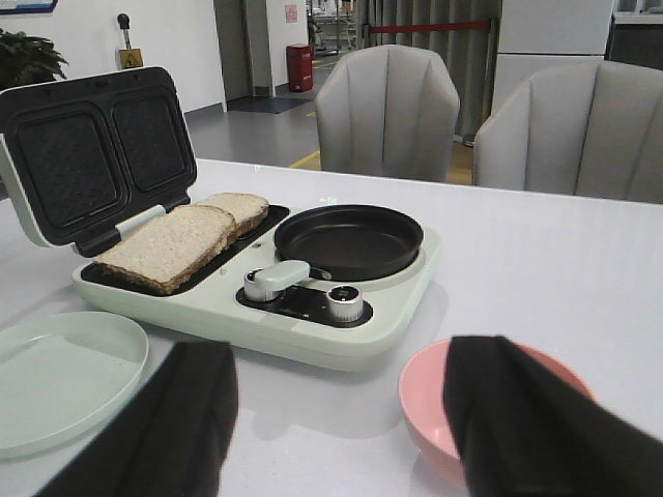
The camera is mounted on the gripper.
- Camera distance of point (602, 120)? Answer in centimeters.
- 121.6cm.
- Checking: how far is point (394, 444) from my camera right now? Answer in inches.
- Depth: 15.4in.
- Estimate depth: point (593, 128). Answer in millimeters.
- It's about 1232mm away.
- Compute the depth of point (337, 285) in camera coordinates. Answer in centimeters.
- Looks like 49.1cm.
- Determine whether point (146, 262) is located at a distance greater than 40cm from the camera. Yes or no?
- Yes
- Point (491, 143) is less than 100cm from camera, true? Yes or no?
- No
